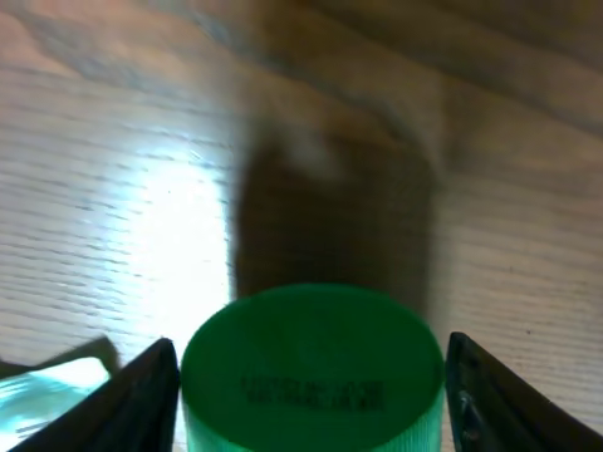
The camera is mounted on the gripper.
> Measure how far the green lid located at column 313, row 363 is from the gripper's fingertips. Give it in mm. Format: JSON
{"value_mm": 8}
